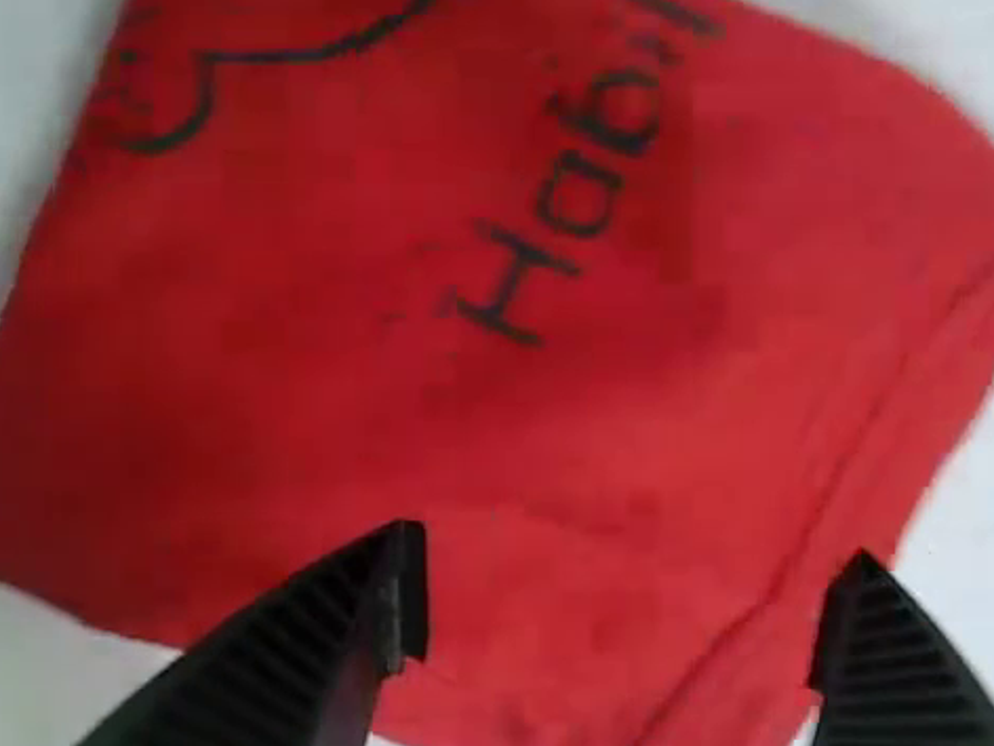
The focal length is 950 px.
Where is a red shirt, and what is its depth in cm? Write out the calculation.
Pixel: (500, 357)
Opposite edges: (71, 148), (902, 537)
Size in the image = sqrt((902 - 71)^2 + (537 - 148)^2) = 918 px
Actual size ≈ 16.2 cm
Distance from the camera = focal length * actual size / size in the image = 950 * 16.2 / 918 = 16.8 cm
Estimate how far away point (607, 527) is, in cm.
17.3
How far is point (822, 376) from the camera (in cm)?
16.5
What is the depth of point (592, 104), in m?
0.152
